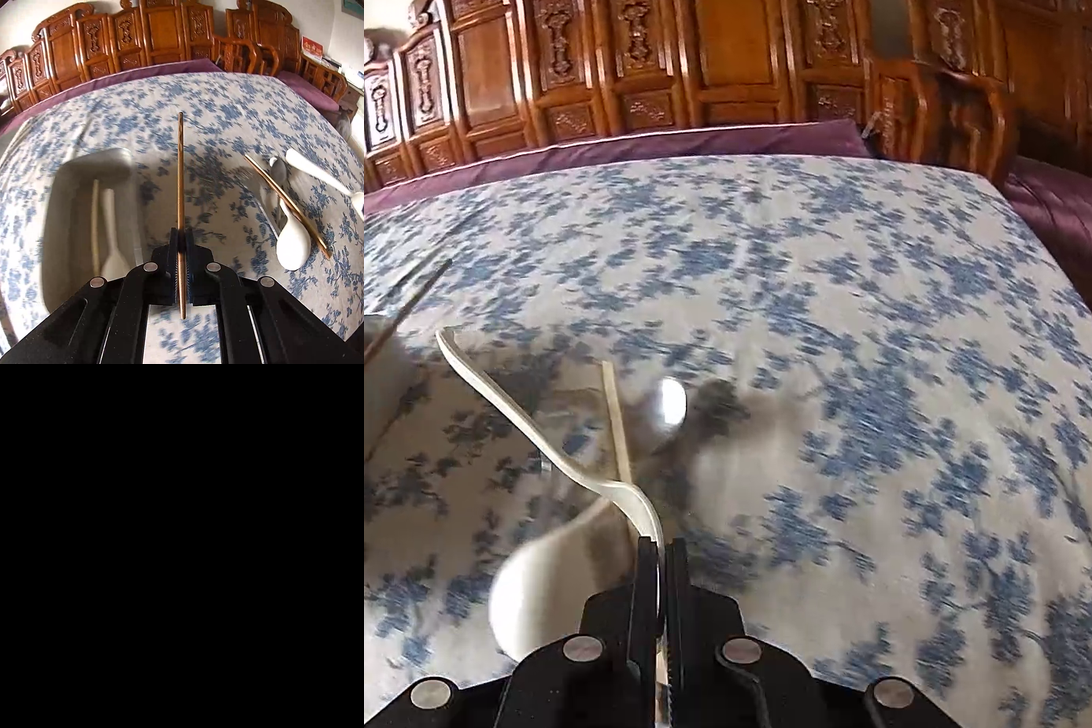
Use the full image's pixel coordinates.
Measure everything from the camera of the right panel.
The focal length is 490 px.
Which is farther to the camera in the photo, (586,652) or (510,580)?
(510,580)

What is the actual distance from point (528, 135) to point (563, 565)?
137.7cm

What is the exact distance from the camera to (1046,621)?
174 mm

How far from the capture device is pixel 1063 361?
307mm

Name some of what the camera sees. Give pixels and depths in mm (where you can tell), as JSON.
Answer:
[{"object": "metal spoon", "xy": [671, 404], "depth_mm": 279}, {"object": "chopstick", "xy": [617, 415], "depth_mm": 272}, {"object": "blue floral cloth", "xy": [900, 376], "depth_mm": 298}, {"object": "white spoon", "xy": [514, 407]}]

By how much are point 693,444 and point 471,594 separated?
14.5 cm

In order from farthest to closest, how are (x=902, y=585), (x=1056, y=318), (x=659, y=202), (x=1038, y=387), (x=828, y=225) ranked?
1. (x=659, y=202)
2. (x=828, y=225)
3. (x=1056, y=318)
4. (x=1038, y=387)
5. (x=902, y=585)

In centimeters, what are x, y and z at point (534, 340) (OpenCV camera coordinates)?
(-14.4, -2.0, 34.5)

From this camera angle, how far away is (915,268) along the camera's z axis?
0.394 m

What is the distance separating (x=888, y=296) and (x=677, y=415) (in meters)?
0.198

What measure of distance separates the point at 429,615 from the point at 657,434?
6.40 inches

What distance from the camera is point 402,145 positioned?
1240mm

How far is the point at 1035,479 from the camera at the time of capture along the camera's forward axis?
0.767 ft

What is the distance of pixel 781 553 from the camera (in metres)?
0.214

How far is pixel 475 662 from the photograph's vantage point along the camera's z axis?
17.1 cm

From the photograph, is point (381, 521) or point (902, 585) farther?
point (381, 521)

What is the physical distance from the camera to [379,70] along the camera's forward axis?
43.56 inches

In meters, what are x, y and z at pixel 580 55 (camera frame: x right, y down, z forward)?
(-0.362, -0.868, 1.096)
